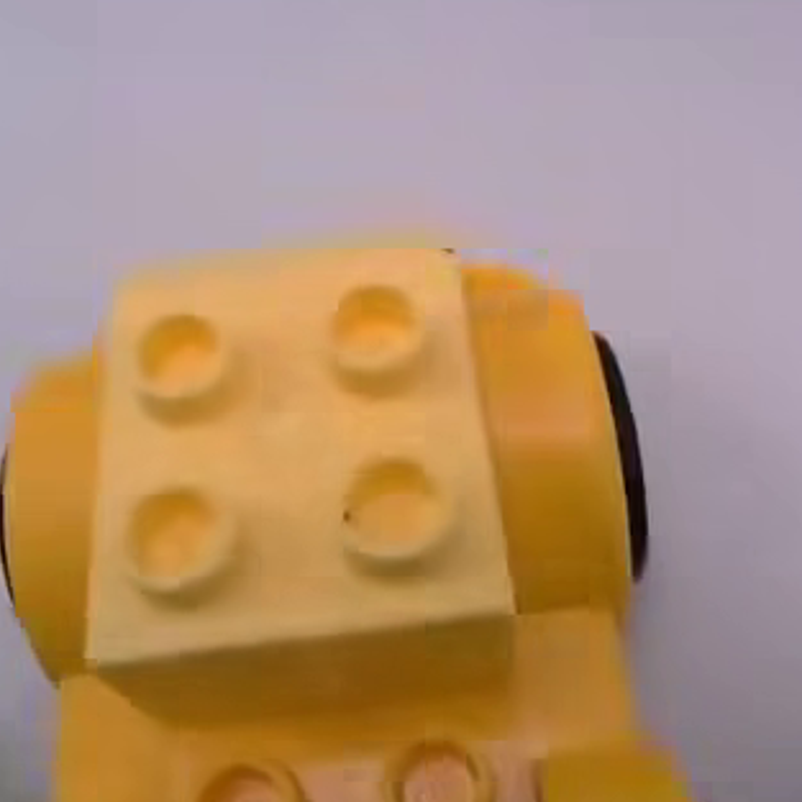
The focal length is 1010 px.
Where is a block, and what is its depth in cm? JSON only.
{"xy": [298, 552], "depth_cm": 7.5}
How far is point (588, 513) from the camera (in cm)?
8.9
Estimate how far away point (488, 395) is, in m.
0.09
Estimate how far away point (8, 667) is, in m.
0.11
